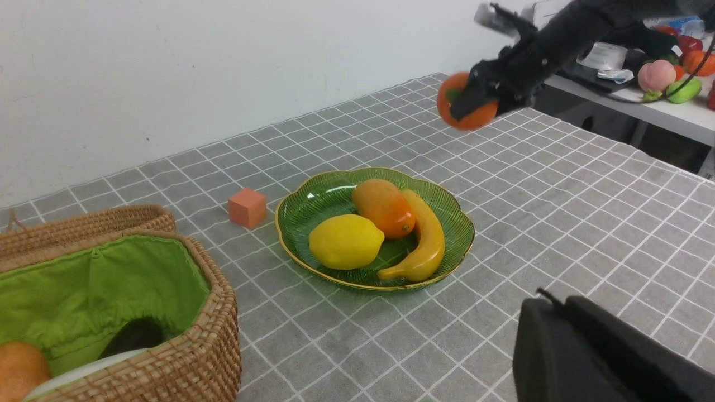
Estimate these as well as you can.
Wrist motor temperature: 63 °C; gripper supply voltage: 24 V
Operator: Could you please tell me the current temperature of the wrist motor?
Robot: The wrist motor temperature is 63 °C.
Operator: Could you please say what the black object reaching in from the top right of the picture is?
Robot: It is a black robot arm with a gripper.
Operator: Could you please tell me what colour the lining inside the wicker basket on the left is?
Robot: The lining is green.
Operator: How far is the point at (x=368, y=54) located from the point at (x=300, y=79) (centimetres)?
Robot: Roughly 16.3 centimeters.
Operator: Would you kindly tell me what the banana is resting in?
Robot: In the round green bowl.
